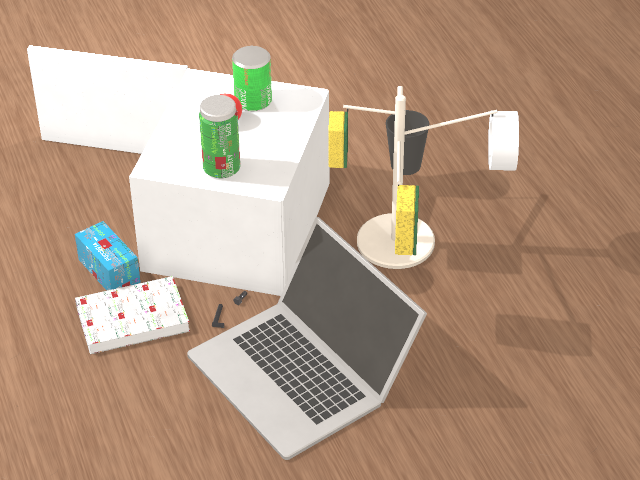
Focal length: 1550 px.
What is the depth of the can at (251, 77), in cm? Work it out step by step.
Actual size ≈ 12.4 cm
Endpoints: (250, 46), (253, 110)
Size in pixels = √((253 − 250)² + (110 − 46)²) = 64 px
Distance = focal length × actual size ÷ size in pixels = 1550 × 12.4 ÷ 64 = 300.3 cm
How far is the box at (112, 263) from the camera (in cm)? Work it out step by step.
Actual size ≈ 14.7 cm
Endpoints: (82, 230), (131, 284)
Size in pixels = √((131 − 82)² + (284 − 230)²) = 73 px
Distance = focal length × actual size ÷ size in pixels = 1550 × 14.7 ÷ 73 = 312.1 cm
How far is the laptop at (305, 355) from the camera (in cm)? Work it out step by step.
Actual size ≈ 35.4 cm
Endpoints: (246, 419), (382, 275)
Size in pixels = √((382 − 246)² + (419 − 275)²) = 198 px
Distance = focal length × actual size ÷ size in pixels = 1550 × 35.4 ÷ 198 = 277.1 cm
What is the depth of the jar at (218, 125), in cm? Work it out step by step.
Actual size ≈ 15.6 cm
Endpoints: (217, 95), (222, 177)
Size in pixels = √((222 − 217)² + (177 − 95)²) = 82 px
Distance = focal length × actual size ÷ size in pixels = 1550 × 15.6 ÷ 82 = 294.9 cm
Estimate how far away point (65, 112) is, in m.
3.307
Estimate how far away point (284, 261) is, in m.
2.957
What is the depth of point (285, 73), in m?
3.551
